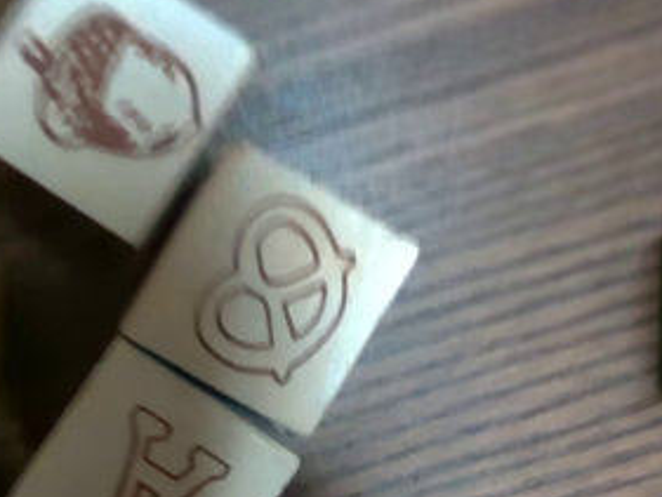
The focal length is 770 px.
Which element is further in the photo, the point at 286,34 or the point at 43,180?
the point at 286,34

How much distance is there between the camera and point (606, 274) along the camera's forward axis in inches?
5.67

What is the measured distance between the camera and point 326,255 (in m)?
0.103

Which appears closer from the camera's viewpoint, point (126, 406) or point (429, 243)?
point (126, 406)

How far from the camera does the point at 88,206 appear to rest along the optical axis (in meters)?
0.097

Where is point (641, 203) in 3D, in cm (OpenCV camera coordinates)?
(5.2, -0.7, 14.5)

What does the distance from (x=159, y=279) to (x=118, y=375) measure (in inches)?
0.55

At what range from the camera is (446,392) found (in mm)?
138

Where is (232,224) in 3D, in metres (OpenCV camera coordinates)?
(-0.013, -0.003, 0.100)

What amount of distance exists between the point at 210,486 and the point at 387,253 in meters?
0.039

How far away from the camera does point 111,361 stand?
97 millimetres

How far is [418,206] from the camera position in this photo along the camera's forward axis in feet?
0.450

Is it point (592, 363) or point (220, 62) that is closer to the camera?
point (220, 62)

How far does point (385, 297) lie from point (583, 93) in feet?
0.201

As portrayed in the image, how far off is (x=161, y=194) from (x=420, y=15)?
61 mm

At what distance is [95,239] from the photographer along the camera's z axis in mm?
125

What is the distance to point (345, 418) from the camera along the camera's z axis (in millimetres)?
135

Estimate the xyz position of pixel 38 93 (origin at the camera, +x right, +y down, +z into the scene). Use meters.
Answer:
(-0.038, -0.020, 0.095)

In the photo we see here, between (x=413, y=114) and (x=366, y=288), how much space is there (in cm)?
4.4

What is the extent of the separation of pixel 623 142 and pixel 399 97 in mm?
39

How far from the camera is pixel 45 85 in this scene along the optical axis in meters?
0.096
